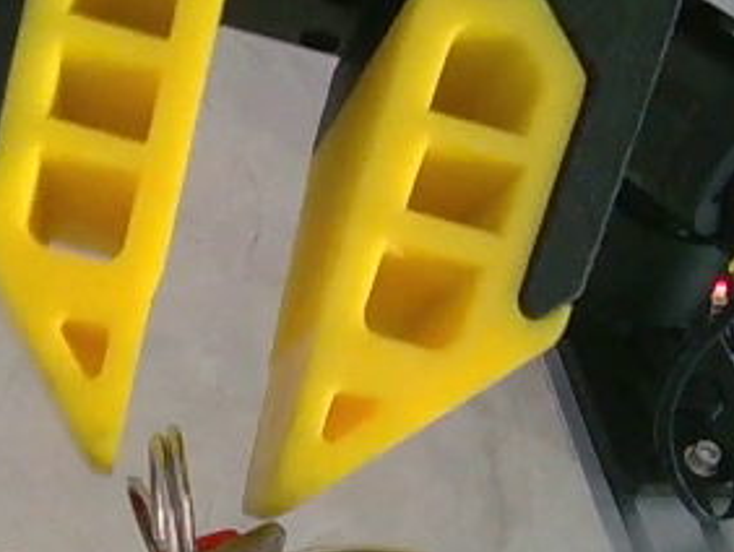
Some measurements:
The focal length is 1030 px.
**Point (454, 11) or point (238, 160): which one is farther away from the camera?
Options: point (454, 11) | point (238, 160)**
point (238, 160)

**depth check: point (238, 394) beyond point (605, 76)?
Options: Yes | No**
Yes

**What's the depth to point (571, 469)?
Options: 24 centimetres | 72 centimetres | 14 centimetres | 42 centimetres**
42 centimetres

